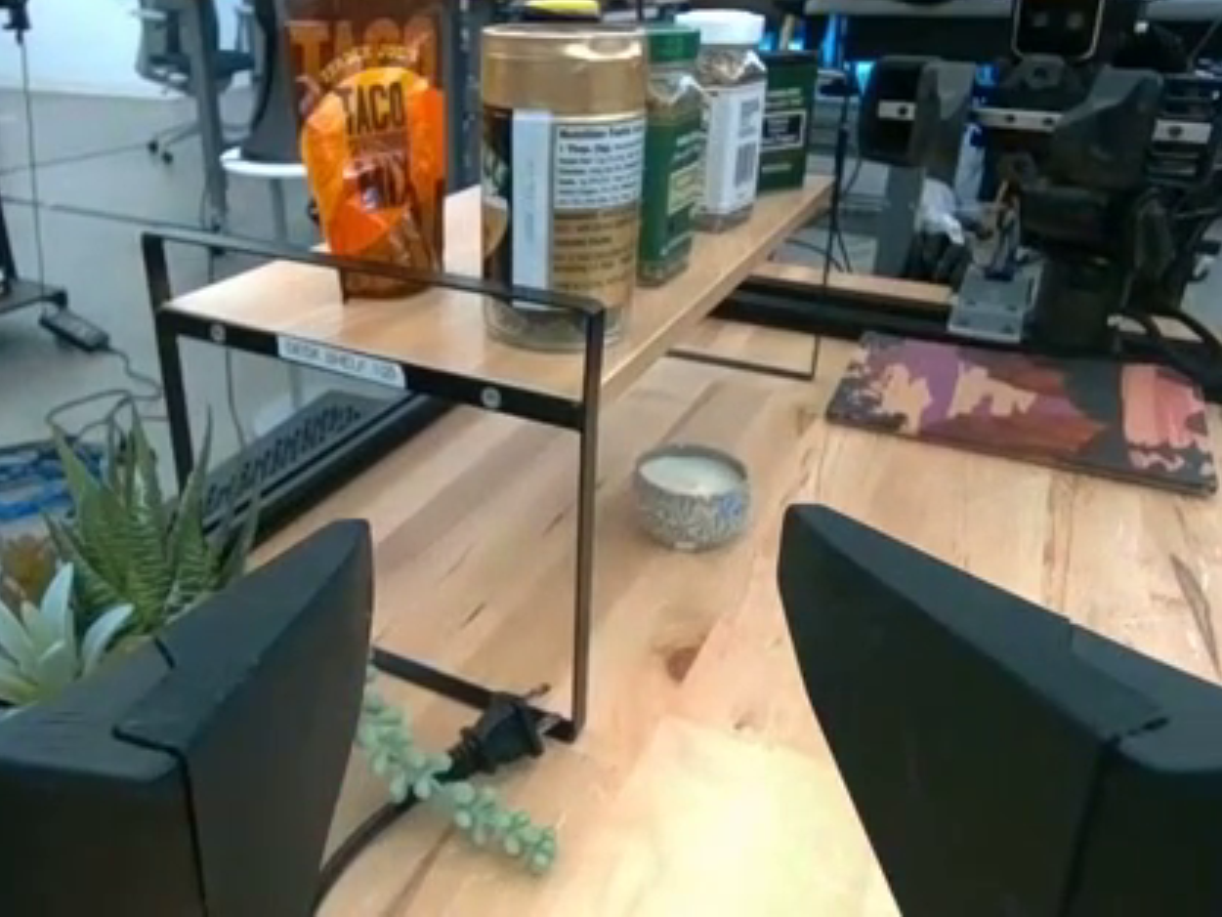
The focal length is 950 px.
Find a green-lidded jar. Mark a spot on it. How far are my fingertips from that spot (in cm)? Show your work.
Where the fingertips would meet: pixel (579, 565), depth ~ 11.0 cm
Green-lidded jar: pixel (675, 106), depth ~ 38.9 cm
Ahead = object depth - fingertip depth = 38.9 - 11.0 = 27.9 cm
Right of the fingertips ~ 6.5 cm
Down from the fingertips ~ -13.9 cm
Straight-line distance = sqrt(ahead**2 + right**2 + down**2) = sqrt(27.9**2 + 6.5**2 + (-13.9)**2) = 31.8 cm
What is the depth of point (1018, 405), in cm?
62.2
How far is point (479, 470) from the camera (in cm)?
57.1
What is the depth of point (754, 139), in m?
0.498
